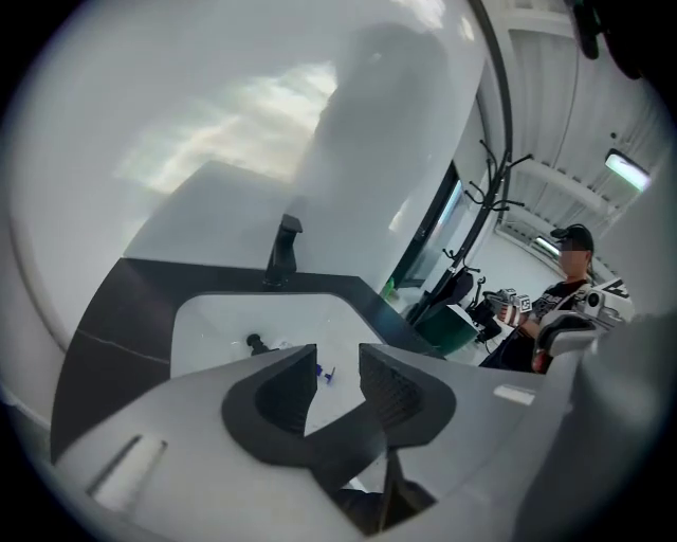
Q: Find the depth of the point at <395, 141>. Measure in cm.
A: 43.3 cm from the camera.
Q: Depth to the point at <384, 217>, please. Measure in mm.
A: Close to 605 mm.
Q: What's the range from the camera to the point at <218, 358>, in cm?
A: 25.6 cm.
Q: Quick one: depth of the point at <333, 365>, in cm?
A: Close to 37.8 cm.
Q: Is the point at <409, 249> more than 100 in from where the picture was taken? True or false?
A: False
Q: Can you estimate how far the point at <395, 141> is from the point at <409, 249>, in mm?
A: Somewhere around 1237 mm.
